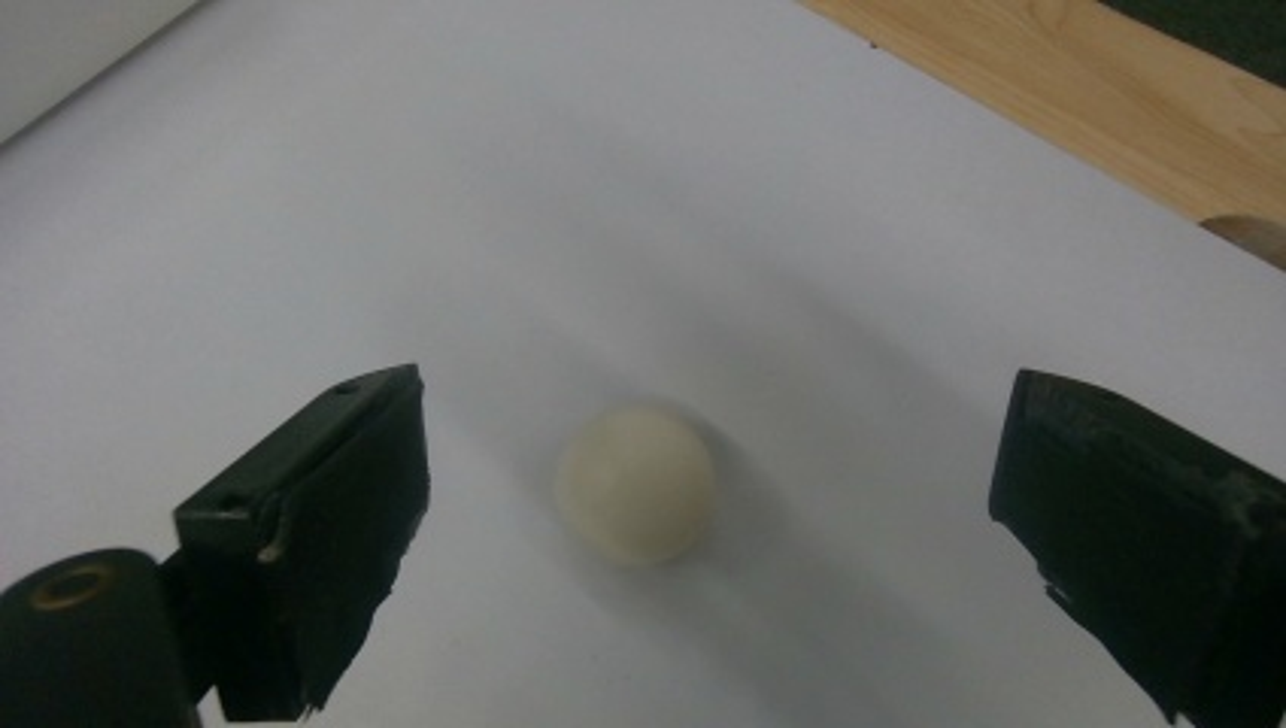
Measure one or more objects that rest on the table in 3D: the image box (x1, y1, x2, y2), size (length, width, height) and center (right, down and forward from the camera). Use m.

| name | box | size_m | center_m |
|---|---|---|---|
| white ball | [555, 406, 716, 564] | [0.037, 0.035, 0.037] | [-0.001, 0.033, 0.172] |

